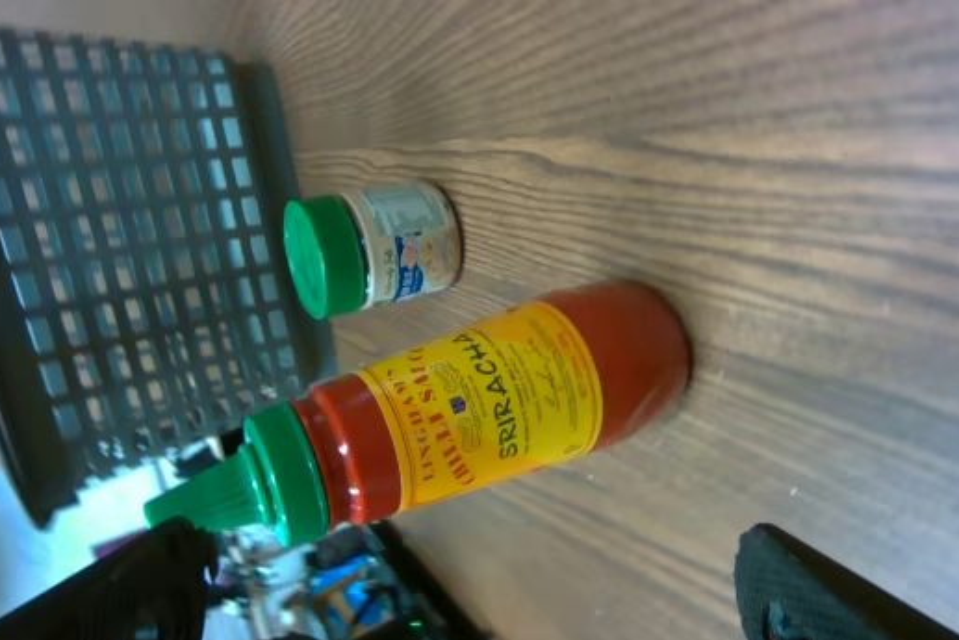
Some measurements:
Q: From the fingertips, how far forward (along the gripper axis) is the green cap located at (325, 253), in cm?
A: Approx. 22.0 cm.
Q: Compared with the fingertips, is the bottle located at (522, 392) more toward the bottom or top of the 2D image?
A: The bottle located at (522, 392) is nearer the top of the 2D image than the fingertips.
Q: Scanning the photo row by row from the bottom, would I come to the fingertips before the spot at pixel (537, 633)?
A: No.
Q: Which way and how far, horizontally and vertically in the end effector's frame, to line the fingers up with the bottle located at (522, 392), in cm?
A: Move 1.1 cm to the right and 2.6 cm down.
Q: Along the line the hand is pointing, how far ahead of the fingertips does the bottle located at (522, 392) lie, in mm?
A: 94 mm from the fingertips.
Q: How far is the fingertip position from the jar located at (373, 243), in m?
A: I estimate 0.242 m.
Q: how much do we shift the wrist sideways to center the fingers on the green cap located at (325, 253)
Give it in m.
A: About 0.082 m to the left, I think.
